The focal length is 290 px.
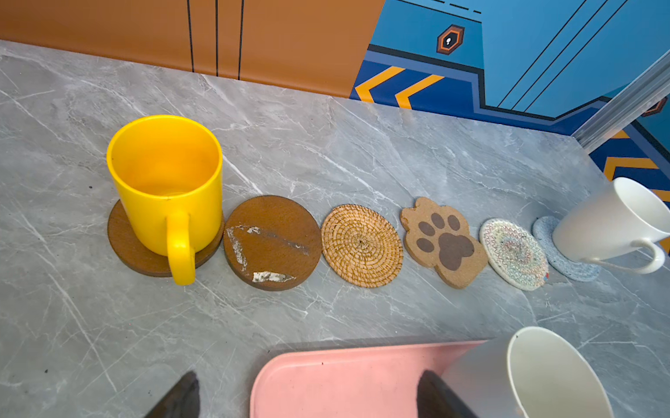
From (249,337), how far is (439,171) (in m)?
0.380

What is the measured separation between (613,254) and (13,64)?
2.666 ft

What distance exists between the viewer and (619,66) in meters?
0.636

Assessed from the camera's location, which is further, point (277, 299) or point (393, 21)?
point (393, 21)

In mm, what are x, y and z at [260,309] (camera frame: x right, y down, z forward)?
(-75, 94, 283)

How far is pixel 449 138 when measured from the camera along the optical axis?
56.3 centimetres

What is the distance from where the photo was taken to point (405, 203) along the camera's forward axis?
43.2cm

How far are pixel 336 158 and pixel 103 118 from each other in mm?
306

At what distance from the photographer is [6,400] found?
7.40 inches

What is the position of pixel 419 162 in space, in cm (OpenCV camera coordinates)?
(13.4, -7.1, 49.6)

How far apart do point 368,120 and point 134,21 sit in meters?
0.374

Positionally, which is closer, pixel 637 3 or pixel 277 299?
pixel 277 299

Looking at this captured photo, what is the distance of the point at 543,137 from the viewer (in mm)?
676

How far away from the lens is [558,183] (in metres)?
0.591

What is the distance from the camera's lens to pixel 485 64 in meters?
0.572

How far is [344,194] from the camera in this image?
1.327 ft
